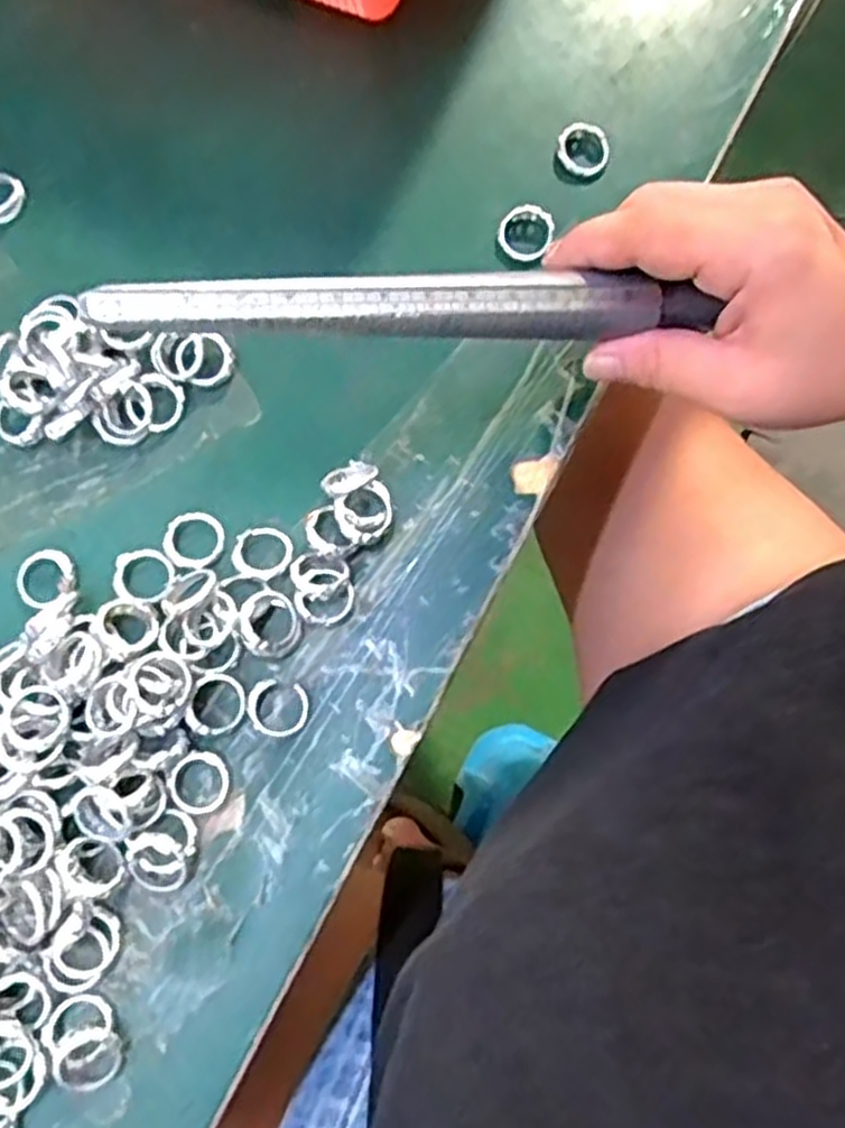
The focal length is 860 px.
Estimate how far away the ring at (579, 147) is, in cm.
35.5
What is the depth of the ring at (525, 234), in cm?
34.9
